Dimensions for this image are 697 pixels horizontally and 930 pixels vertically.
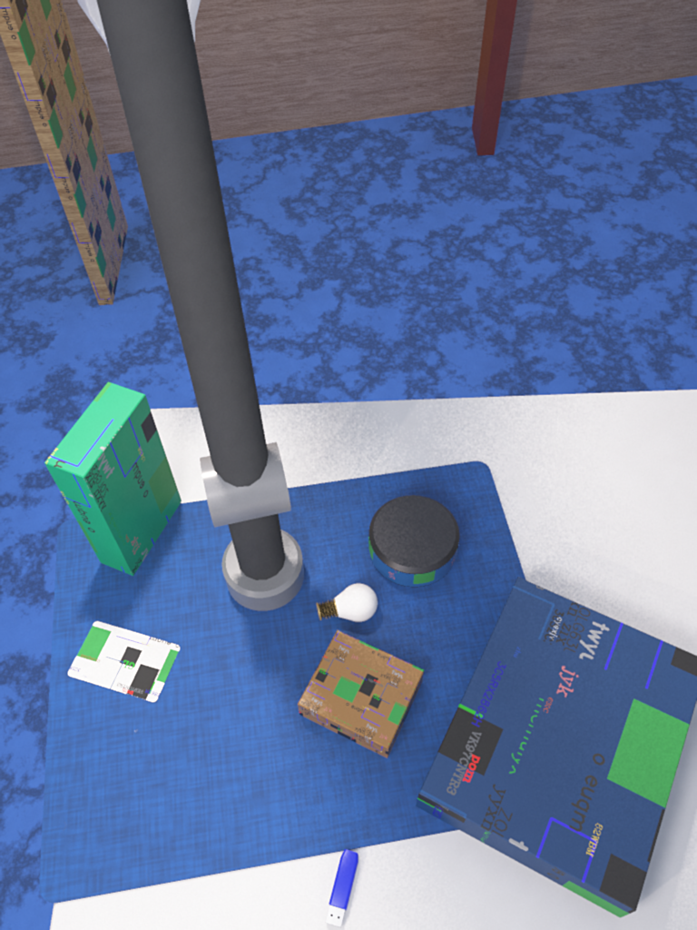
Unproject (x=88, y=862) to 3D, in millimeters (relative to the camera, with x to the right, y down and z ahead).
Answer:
(-202, 309, 625)

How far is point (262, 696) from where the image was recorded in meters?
0.70

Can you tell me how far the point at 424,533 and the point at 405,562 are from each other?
1.41 inches

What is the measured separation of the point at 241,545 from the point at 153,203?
310mm

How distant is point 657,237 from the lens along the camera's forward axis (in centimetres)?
247.0

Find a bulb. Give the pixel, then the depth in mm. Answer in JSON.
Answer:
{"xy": [350, 604], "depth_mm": 714}

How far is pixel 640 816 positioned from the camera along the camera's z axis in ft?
1.96

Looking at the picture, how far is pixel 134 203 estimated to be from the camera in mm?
2603

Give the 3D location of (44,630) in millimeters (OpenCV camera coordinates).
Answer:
(-662, 361, 1755)

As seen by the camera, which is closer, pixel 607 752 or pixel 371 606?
pixel 607 752

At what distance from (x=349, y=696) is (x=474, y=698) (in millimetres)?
102

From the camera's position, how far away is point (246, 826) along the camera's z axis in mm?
638

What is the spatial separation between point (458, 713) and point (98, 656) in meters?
0.32

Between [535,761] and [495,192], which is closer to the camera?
[535,761]

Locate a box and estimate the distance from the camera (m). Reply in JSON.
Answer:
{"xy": [116, 477], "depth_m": 0.678}

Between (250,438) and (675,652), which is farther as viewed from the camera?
(675,652)

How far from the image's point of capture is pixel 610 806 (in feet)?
1.97

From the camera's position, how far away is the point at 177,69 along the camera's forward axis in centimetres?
40.4

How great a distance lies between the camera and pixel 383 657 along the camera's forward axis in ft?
2.25
